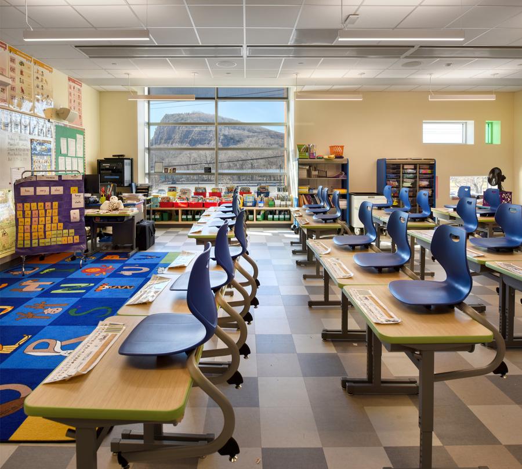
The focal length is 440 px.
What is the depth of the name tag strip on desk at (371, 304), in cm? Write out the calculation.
Edge pixels: (351, 288), (390, 324)
Physical span: about 26.3 cm
Span in pixels = sqrt((390 - 351)^2 + (324 - 288)^2) = 53 px
Depth = focal length * physical span / span in pixels = 440 * 26.3 / 53 = 218.3 cm
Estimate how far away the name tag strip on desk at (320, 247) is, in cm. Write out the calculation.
Edge pixels: (308, 239), (328, 253)
Physical span: about 22.4 cm
Span in pixels = sqrt((328 - 308)^2 + (253 - 239)^2) = 24 px
Depth = focal length * physical span / span in pixels = 440 * 22.4 / 24 = 410.7 cm
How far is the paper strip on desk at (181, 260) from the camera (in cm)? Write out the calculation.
Edge pixels: (167, 268), (195, 253)
Physical span: about 24.0 cm
Span in pixels = sqrt((195 - 167)^2 + (268 - 253)^2) = 32 px
Depth = focal length * physical span / span in pixels = 440 * 24.0 / 32 = 330.0 cm
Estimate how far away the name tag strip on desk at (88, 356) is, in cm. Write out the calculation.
Edge pixels: (41, 383), (124, 325)
Physical span: about 39.6 cm
Span in pixels = sqrt((124 - 41)^2 + (383 - 325)^2) = 101 px
Depth = focal length * physical span / span in pixels = 440 * 39.6 / 101 = 172.5 cm
